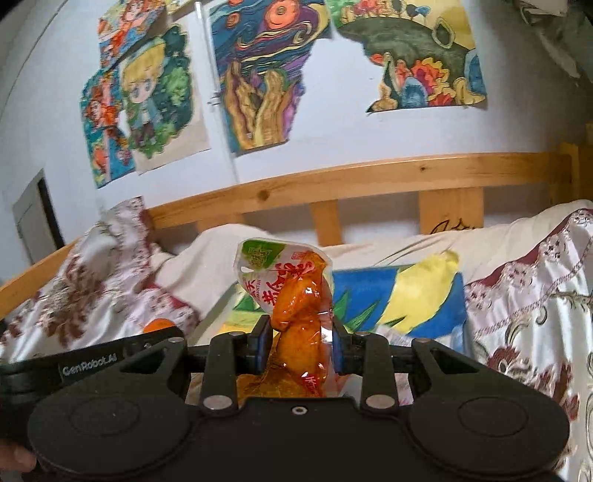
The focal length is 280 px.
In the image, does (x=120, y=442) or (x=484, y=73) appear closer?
(x=120, y=442)

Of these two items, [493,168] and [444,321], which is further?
[493,168]

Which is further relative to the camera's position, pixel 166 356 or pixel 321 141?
pixel 321 141

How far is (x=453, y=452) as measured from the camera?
36mm

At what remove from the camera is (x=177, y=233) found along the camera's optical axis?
0.608 meters

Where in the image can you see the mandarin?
(159, 325)

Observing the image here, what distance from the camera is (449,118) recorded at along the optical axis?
401 millimetres

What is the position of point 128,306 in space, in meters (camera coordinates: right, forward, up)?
(-0.305, 0.418, -0.089)

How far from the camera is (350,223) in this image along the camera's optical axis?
0.497 meters

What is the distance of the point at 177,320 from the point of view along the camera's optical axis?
15.49 inches

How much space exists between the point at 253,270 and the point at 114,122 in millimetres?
783

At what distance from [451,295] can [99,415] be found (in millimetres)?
335

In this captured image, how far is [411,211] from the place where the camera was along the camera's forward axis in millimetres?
457

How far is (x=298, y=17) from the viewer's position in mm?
387

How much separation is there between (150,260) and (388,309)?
465mm

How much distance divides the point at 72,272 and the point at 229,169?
384 mm

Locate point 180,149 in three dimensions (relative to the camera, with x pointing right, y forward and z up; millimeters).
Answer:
(-281, 576, 249)

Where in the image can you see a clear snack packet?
[297, 315]

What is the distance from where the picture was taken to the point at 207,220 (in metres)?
0.559
